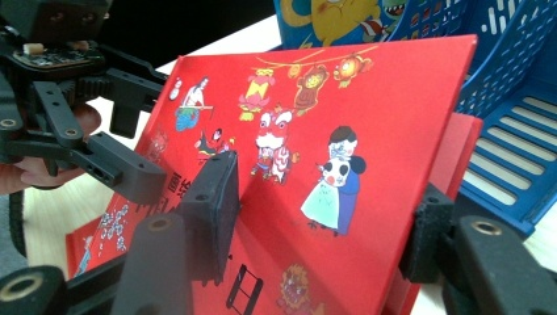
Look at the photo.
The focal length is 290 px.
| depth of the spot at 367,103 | 8.0 cm |
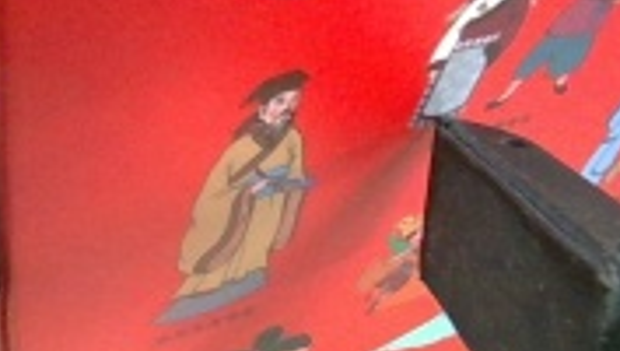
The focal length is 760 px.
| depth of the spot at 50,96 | 6.4 cm |
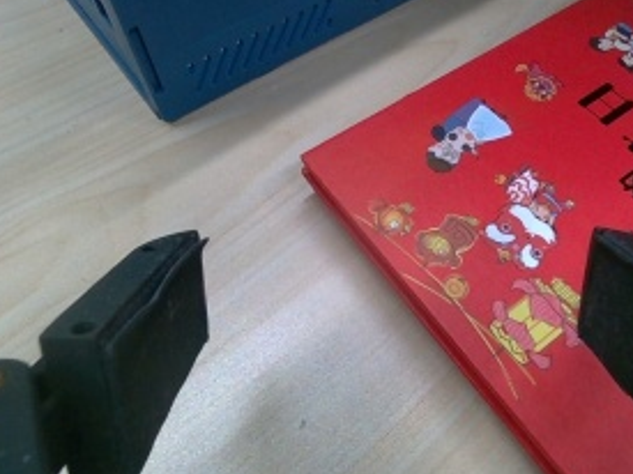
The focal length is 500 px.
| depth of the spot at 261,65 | 18.8 cm |
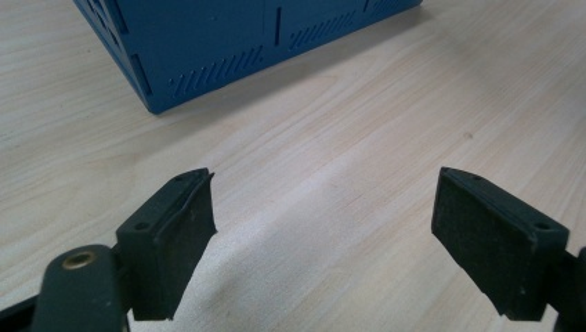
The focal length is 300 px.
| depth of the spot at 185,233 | 7.7 cm |
